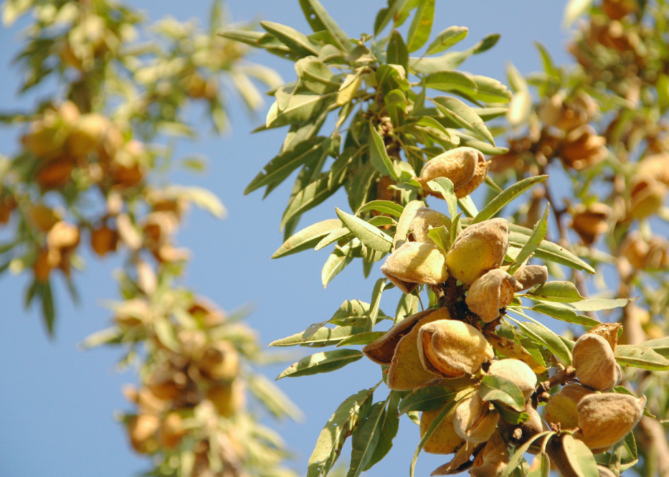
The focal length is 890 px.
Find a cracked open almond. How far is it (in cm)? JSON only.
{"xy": [452, 348], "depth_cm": 39.7}
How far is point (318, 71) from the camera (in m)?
0.529
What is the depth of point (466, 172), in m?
0.463
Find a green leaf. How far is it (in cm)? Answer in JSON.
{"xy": [319, 337], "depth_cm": 46.4}
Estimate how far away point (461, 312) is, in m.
0.430
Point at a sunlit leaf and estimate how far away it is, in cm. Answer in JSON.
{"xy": [321, 363], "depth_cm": 47.7}
